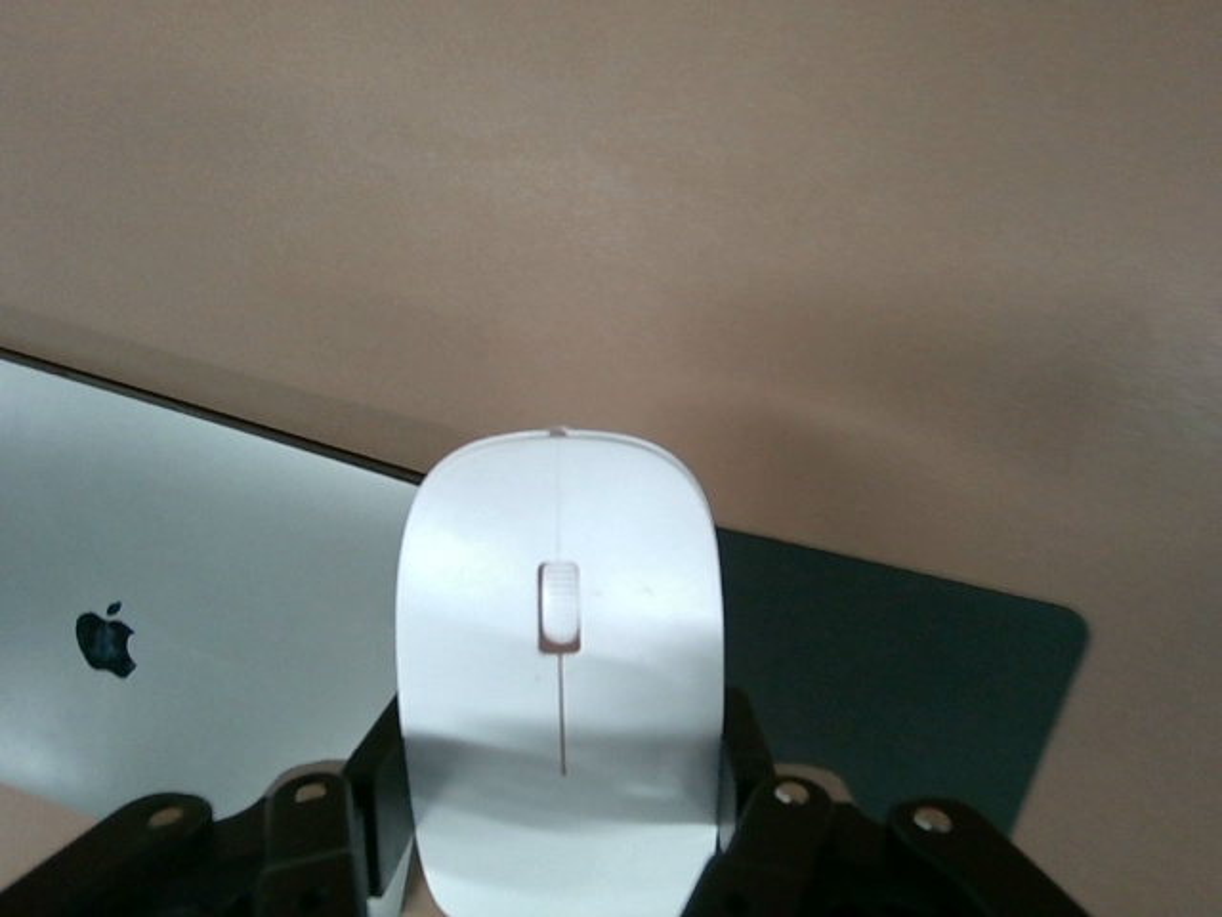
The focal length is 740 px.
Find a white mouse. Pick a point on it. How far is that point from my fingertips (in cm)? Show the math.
Where the fingertips would meet: at (570, 746), depth ≈ 16.4 cm
White mouse: at (562, 679), depth ≈ 12.5 cm
Ahead = object depth − fingertip depth = 12.5 − 16.4 = -3.9 cm
Right of the fingertips ≈ 0.1 cm
Down from the fingertips ≈ -2.6 cm
Distance = √(ahead² + right² + down²) = √((-3.9)² + 0.1² + (-2.6)²) = 4.7 cm
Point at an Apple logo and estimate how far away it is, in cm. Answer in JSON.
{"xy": [100, 639], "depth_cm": 31.5}
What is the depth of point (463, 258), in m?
0.254
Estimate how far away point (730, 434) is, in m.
0.251
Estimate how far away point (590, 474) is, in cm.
12.5
